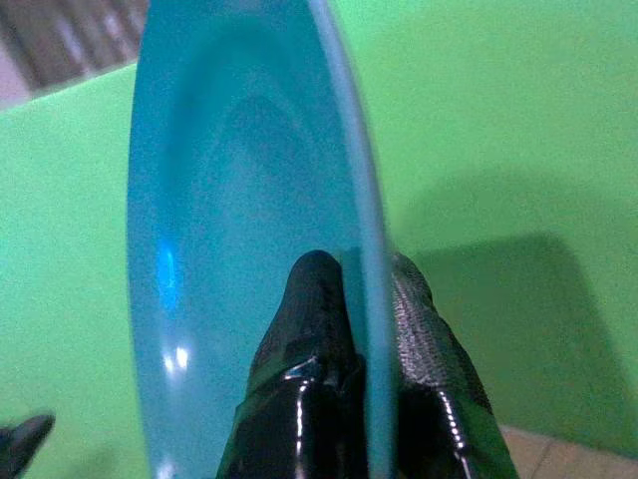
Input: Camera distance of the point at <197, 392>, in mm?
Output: I'd estimate 192 mm.
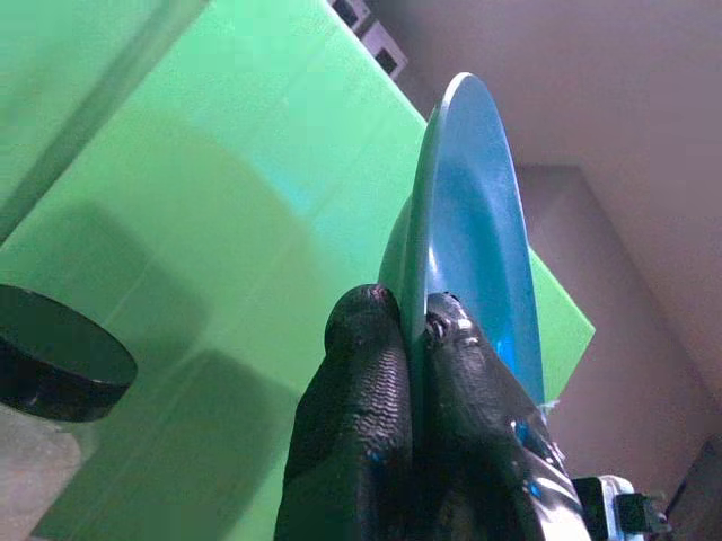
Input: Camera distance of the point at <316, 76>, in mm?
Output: I'd estimate 395 mm.
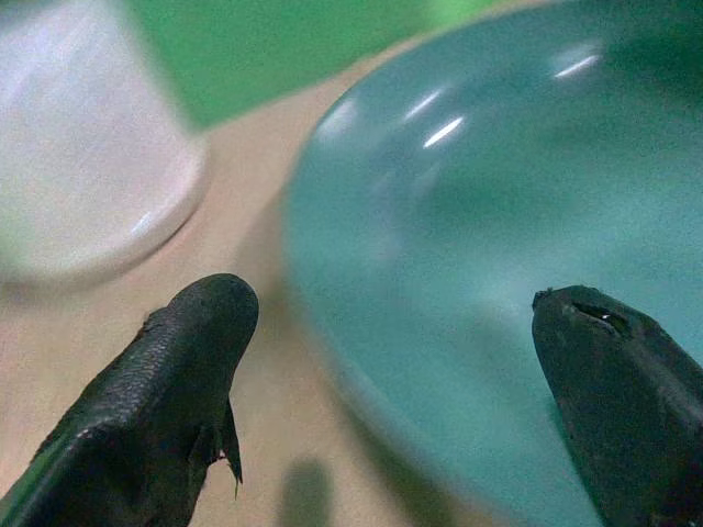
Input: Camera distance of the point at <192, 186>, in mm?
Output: I'd estimate 223 mm.
